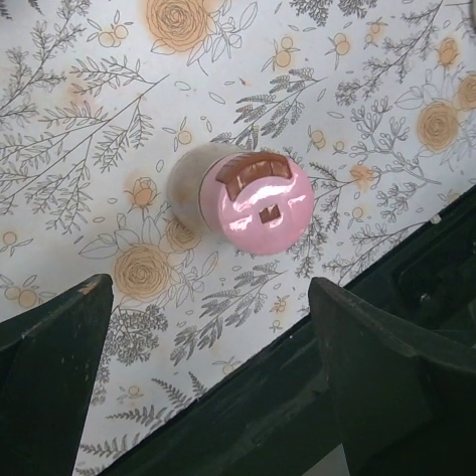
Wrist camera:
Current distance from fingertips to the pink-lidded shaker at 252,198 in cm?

4.7 cm

